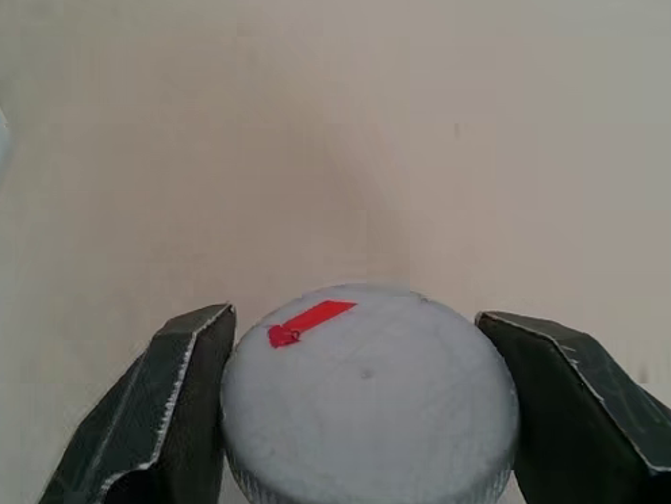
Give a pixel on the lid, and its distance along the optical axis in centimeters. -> [371, 413], 7 centimeters
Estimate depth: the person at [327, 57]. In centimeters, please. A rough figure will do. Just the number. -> Not visible
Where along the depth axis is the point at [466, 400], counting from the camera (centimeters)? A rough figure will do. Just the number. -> 8
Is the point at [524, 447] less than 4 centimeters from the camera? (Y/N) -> N
